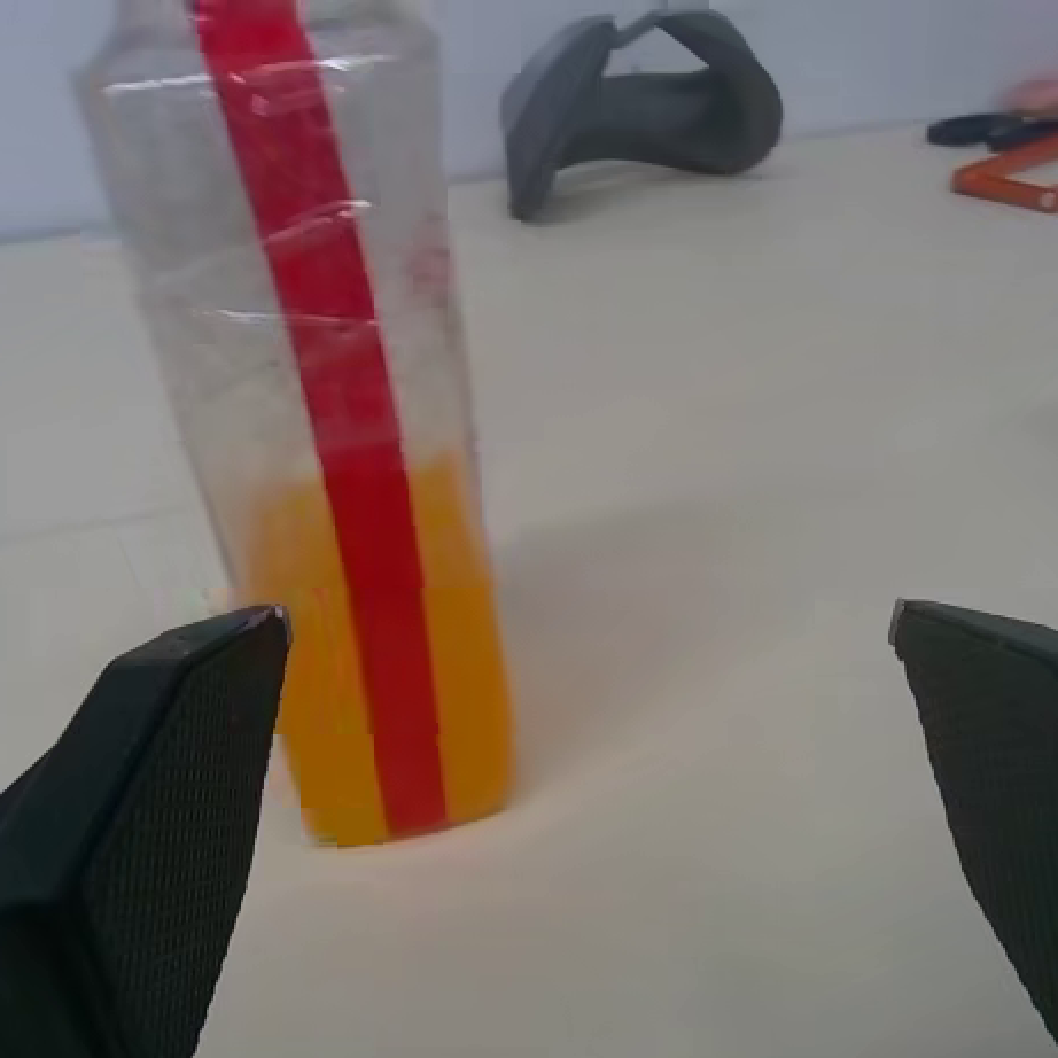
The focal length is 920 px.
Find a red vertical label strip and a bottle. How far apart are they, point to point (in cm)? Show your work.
Red vertical label strip: pixel (258, 51), depth ≈ 11.5 cm
Bottle: pixel (262, 131), depth ≈ 11.8 cm
Gap across the image ≈ 0.9 cm
Depth gap = 11.8 - 11.5 = 0.3 cm
Straight-line distance = √(gap across the image² + depth gap²) = √(0.9² + 0.3²) = 0.9 cm
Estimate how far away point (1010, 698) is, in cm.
8.1
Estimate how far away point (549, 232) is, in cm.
51.0
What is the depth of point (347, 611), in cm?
14.9
